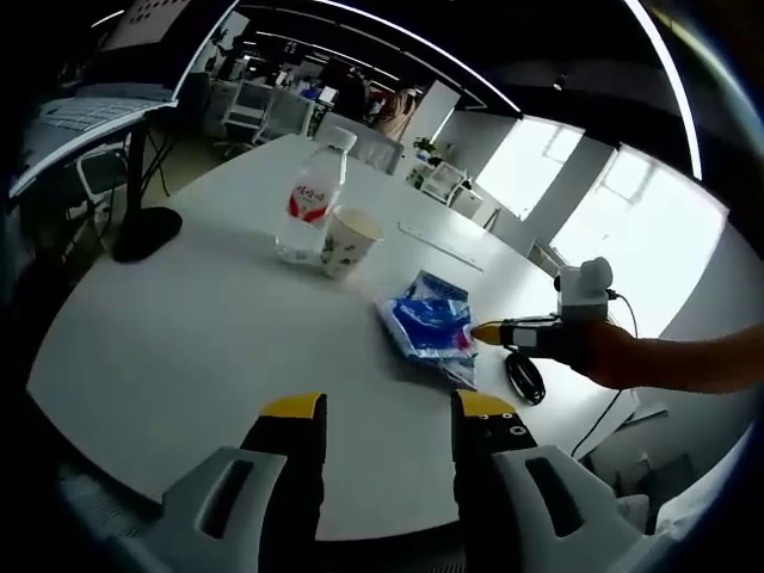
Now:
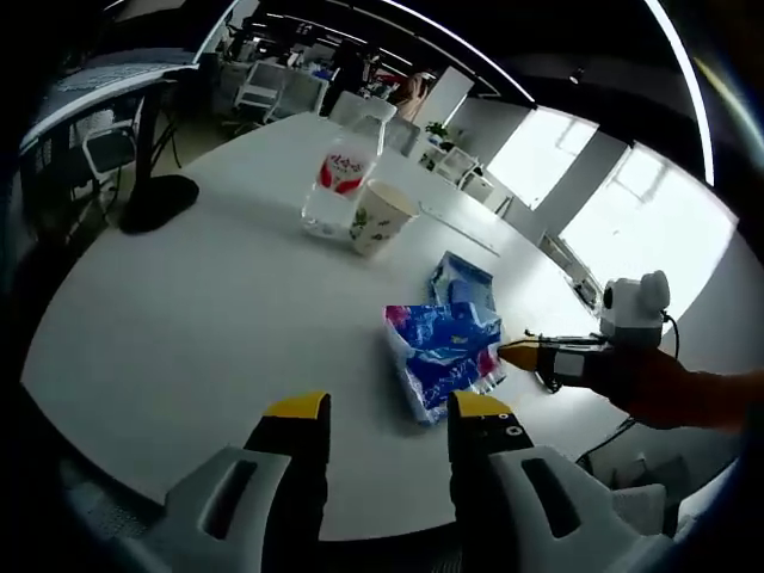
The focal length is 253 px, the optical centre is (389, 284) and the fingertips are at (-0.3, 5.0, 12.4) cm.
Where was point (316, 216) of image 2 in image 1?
[288, 244]
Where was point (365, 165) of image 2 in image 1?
[329, 194]
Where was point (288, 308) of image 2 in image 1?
[262, 329]
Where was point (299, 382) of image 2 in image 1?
[277, 392]
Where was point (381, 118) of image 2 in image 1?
[342, 147]
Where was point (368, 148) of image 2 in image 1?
[331, 177]
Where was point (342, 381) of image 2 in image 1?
[325, 386]
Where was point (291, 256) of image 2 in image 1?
[268, 281]
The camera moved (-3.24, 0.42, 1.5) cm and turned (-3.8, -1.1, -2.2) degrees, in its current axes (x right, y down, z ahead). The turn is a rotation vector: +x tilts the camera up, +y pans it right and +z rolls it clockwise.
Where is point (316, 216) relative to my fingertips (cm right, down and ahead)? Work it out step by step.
Match in image 1: (288, 244)
Lens distortion: too large to triangulate
Estimated depth ≈ 27.7 cm
Right of the camera ≈ -8.4 cm
Down from the camera ≈ -7.9 cm
From the fingertips = (right, down, depth) − fingertips = (-8.4, -7.9, 27.7) − (-0.3, 5.0, 12.4) = (-8.1, -12.9, 15.3) cm
Between the fingers? no
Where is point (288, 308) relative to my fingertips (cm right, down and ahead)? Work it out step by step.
Match in image 1: (262, 329)
Lens distortion: too large to triangulate
Estimated depth ≈ 20.2 cm
Right of the camera ≈ -8.6 cm
Down from the camera ≈ 2.0 cm
From the fingertips = (right, down, depth) − fingertips = (-8.6, 2.0, 20.2) − (-0.3, 5.0, 12.4) = (-8.3, -3.0, 7.8) cm
Between the fingers? no
